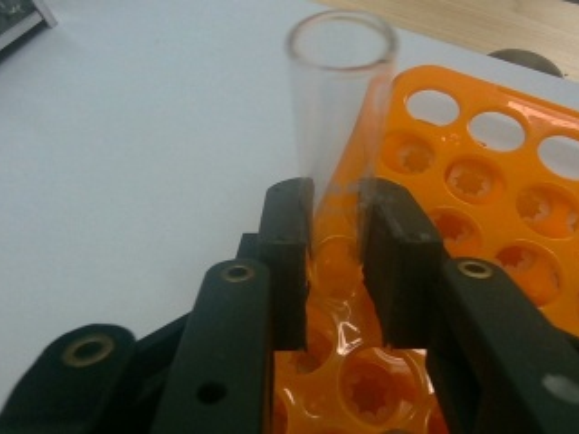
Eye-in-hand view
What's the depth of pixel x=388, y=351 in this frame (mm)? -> Roughly 89 mm from the viewpoint.
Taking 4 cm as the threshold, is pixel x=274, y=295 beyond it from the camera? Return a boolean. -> True
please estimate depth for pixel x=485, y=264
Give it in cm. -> Roughly 7.4 cm from the viewpoint.
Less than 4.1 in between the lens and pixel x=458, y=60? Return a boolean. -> False
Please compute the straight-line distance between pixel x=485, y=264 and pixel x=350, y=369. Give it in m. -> It's about 0.043 m.
